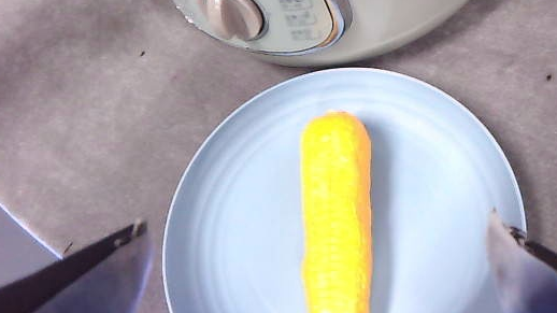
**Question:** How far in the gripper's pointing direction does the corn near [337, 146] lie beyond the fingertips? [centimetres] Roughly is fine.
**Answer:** 13

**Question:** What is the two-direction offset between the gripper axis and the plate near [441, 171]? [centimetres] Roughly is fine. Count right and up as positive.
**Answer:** (+7, -5)

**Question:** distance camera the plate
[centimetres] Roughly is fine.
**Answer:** 28

